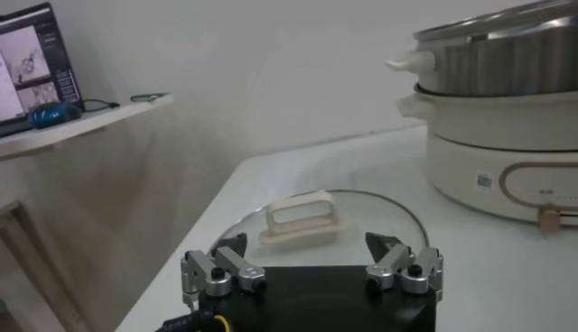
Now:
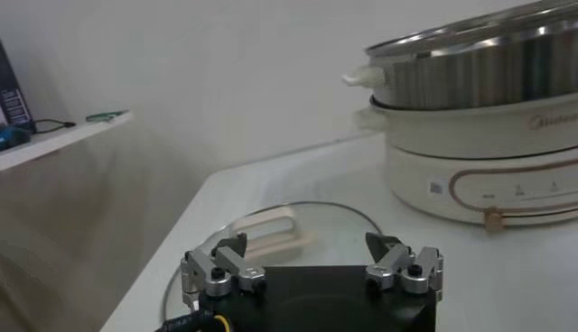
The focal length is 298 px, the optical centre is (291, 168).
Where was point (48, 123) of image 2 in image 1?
[95, 102]
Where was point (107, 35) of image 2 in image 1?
[152, 19]
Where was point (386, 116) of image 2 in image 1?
[432, 103]
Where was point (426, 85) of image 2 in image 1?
[481, 70]
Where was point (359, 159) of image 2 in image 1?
[396, 150]
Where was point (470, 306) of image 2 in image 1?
[519, 304]
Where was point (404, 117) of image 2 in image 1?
[452, 105]
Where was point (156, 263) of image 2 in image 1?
[192, 240]
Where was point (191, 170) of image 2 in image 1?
[225, 154]
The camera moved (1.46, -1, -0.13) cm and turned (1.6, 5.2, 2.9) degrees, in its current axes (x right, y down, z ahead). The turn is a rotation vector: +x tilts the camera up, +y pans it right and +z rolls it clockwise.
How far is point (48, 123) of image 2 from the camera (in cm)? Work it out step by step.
In image 1: (95, 102)
Lens distortion: small
Corrected for the turn = (95, 102) rotated by (-1.6, -5.2, -2.9) degrees = (52, 118)
Parallax in y = 118 - 123 = -5 px, too small to triangulate
Depth by eye ≈ 73.1 cm
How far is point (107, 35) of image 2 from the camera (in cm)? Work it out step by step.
In image 1: (152, 19)
Lens distortion: small
Corrected for the turn = (152, 19) rotated by (-1.6, -5.2, -2.9) degrees = (112, 30)
Parallax in x = 112 - 107 = 5 px, too small to triangulate
Depth by eye ≈ 68.9 cm
